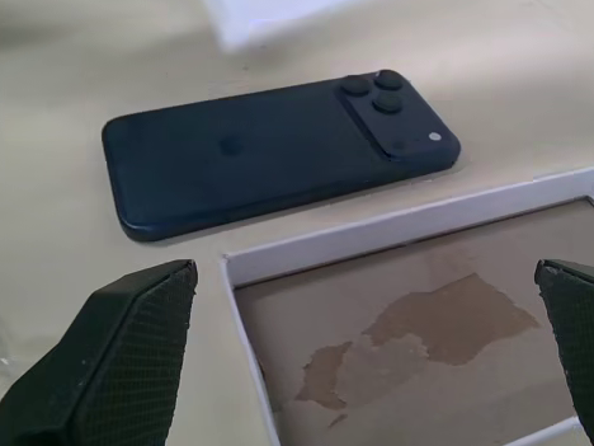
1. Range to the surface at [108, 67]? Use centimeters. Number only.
29
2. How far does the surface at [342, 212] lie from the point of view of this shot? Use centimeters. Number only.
21
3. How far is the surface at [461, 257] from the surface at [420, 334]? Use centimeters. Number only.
4
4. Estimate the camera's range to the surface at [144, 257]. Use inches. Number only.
8
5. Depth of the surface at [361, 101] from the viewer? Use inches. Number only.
10
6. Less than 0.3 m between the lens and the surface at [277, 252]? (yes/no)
Yes
